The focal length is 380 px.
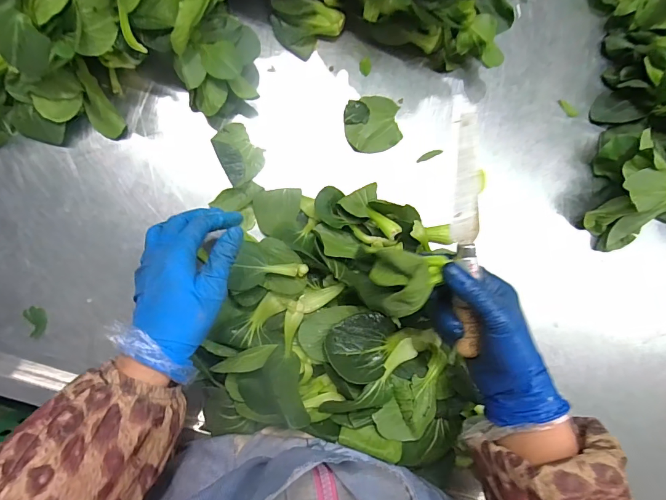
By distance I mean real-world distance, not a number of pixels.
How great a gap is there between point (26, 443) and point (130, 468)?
0.062m

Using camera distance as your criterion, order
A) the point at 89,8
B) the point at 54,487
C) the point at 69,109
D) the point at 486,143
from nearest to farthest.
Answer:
the point at 54,487
the point at 89,8
the point at 69,109
the point at 486,143

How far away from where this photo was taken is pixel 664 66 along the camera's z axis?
0.390m

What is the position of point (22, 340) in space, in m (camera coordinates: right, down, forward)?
(-0.301, 0.088, 0.371)

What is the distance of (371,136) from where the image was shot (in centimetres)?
41.3

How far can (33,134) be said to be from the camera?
1.217 feet

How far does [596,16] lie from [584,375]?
0.415 metres

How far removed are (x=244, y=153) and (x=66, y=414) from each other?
0.887 feet

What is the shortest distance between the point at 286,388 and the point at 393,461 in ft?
0.401

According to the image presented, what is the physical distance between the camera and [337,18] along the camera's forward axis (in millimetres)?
392

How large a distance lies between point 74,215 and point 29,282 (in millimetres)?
78

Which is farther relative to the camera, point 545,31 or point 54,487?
point 545,31

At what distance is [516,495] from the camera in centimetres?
28.2

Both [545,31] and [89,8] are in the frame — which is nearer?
[89,8]

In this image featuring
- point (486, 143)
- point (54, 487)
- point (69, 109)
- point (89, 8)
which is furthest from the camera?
point (486, 143)

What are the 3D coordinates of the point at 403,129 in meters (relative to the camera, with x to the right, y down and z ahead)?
(0.079, -0.135, 0.428)

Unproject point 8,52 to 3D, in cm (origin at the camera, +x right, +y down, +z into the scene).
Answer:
(-26.0, -15.9, 30.7)

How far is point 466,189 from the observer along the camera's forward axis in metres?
0.298

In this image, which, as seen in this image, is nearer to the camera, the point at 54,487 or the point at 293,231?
the point at 54,487

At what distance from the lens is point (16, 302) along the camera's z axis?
14.63 inches

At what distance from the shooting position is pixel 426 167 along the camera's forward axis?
423 millimetres

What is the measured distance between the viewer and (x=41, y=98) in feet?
1.161

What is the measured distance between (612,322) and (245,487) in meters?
0.444
